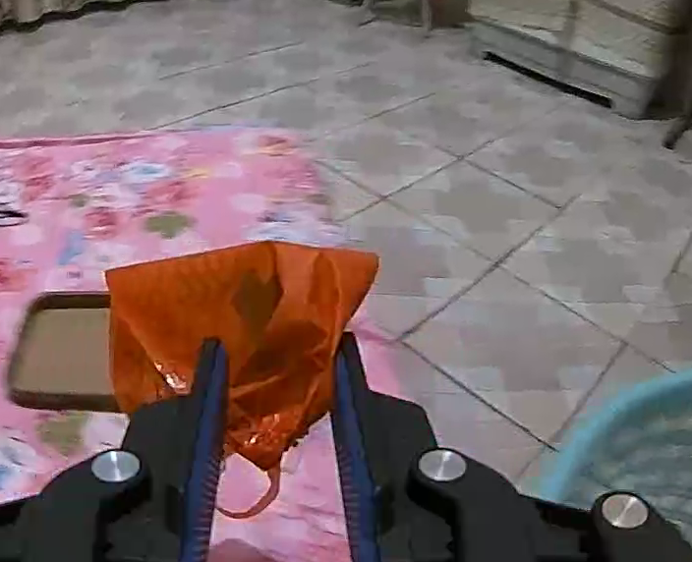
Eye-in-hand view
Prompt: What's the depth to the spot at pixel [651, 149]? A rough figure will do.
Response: Estimated at 167 centimetres.

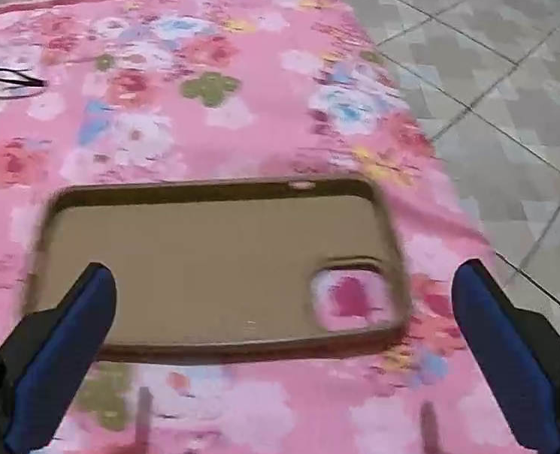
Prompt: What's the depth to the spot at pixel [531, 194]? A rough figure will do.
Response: Estimated at 83 centimetres.

